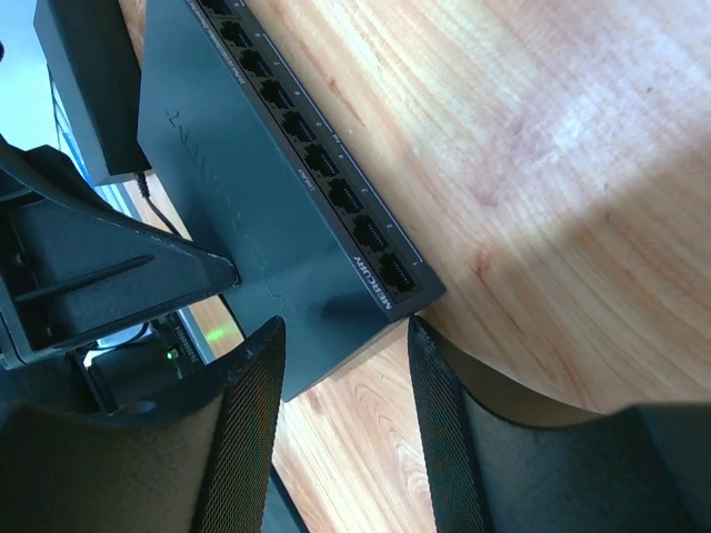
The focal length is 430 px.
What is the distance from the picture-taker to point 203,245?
0.20 metres

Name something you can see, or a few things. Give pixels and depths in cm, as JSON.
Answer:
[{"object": "ports", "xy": [333, 183], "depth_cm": 13.6}]

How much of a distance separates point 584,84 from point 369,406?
14.9 cm

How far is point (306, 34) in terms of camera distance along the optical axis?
5.64 inches

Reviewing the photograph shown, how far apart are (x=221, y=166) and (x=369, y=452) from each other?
0.14m

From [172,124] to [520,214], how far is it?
0.499ft

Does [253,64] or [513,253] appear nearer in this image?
[513,253]

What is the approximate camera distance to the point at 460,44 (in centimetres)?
10.5

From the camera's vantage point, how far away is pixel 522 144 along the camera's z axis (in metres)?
0.10

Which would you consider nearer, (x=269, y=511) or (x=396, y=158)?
(x=396, y=158)

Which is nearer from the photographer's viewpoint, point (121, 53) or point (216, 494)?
point (216, 494)

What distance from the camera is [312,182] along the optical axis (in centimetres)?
13.2

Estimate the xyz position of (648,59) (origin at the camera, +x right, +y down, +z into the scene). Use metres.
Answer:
(0.055, -0.038, 0.079)

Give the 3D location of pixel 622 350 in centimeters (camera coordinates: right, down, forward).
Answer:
(6.4, 2.0, 9.9)

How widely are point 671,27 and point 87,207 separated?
19.3 centimetres

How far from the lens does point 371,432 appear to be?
19.5 cm

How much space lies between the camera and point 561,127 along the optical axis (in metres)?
0.09

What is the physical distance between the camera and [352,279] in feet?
0.42
